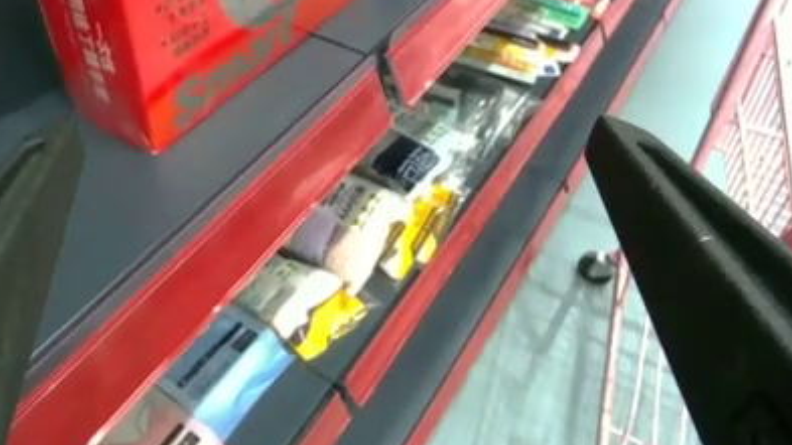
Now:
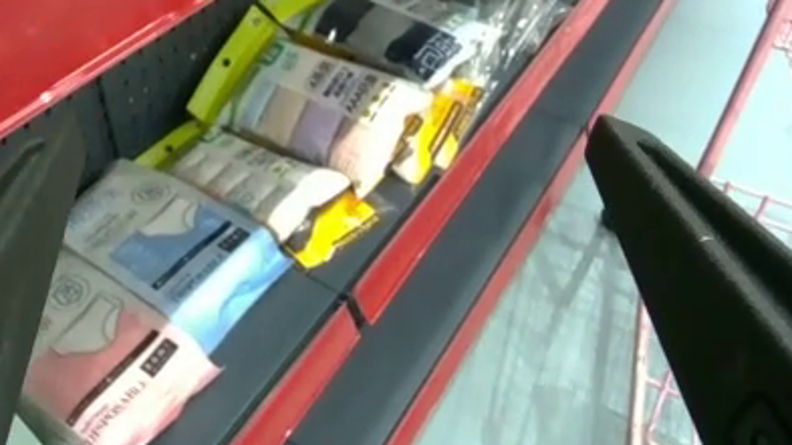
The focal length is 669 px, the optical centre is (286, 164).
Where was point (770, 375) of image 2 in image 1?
on the gripper
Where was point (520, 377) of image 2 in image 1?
[500, 421]
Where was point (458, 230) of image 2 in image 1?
[444, 287]
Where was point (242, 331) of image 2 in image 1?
[252, 420]
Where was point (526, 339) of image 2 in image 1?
[506, 385]
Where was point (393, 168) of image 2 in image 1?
[381, 265]
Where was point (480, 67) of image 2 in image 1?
[456, 172]
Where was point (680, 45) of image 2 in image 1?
[657, 92]
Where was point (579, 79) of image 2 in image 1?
[558, 135]
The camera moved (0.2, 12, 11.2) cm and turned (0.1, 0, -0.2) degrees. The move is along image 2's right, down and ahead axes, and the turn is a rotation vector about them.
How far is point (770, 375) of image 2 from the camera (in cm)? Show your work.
Match in image 1: it moves with the camera, so can't triangulate
Estimated depth ≈ 8.0 cm
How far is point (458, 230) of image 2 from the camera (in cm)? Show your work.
Match in image 1: (444, 287)
Lens distortion: small
With the camera's turn undone = (444, 287) rotated by (-0.1, 0, 0.2) degrees = (444, 289)
Disparity in y = 289 - 230 = 59 px
Pixels from centre = 289 - 164 = 125 px
Depth = (focal length × move down - pixels from centre × move ahead) / disparity = (669 × 12 - 125 × 11.2) / 59 = (8028 - 1400) / 59 = 6628 / 59 = 112.3 cm
